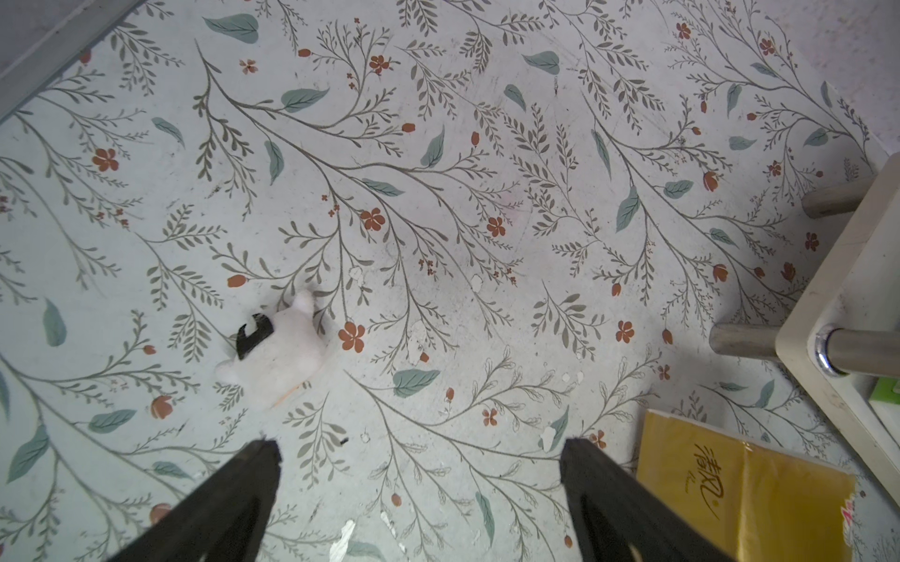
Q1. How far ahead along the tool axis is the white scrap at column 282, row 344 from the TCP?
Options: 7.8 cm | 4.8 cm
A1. 7.8 cm

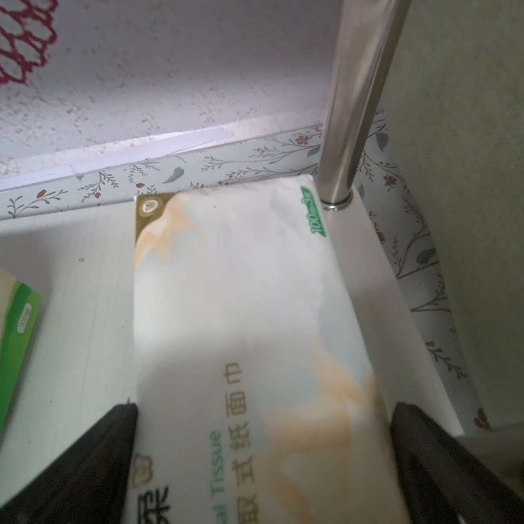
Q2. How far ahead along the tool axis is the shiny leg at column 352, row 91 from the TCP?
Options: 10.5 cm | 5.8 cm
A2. 10.5 cm

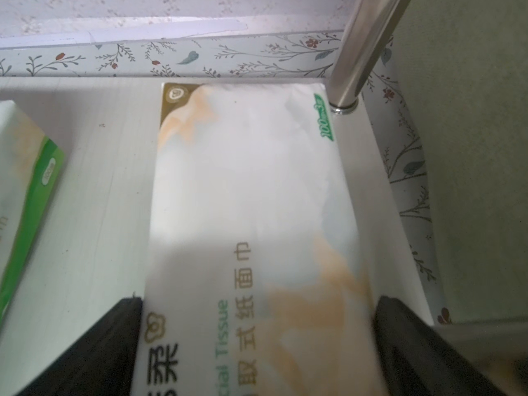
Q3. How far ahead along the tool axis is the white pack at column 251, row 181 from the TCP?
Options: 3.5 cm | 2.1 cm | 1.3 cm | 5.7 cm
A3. 3.5 cm

